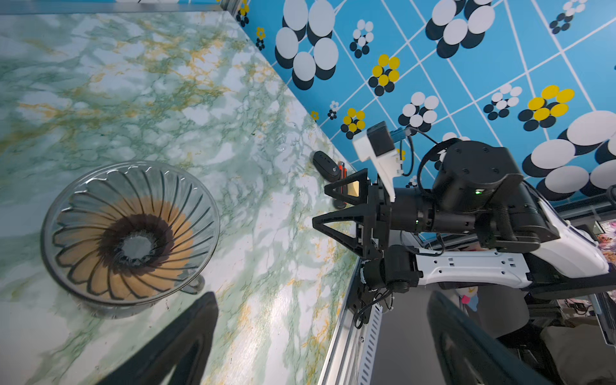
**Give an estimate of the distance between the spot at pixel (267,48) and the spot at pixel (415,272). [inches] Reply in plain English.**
A string stretched from the spot at pixel (267,48) to the spot at pixel (415,272) would measure 28.2 inches.

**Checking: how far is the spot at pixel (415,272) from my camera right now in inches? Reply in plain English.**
The scene depth at the spot at pixel (415,272) is 17.2 inches.

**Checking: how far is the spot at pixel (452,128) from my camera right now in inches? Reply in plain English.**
Along the camera's viewing axis, the spot at pixel (452,128) is 23.6 inches out.

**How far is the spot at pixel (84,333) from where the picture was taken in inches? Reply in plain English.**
The distance between the lens and the spot at pixel (84,333) is 9.4 inches.

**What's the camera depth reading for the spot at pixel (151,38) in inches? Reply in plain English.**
From where the picture was taken, the spot at pixel (151,38) is about 16.8 inches away.

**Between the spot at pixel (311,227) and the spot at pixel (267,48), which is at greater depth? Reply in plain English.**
Of the spot at pixel (311,227) and the spot at pixel (267,48), the camera is farther from the spot at pixel (267,48).

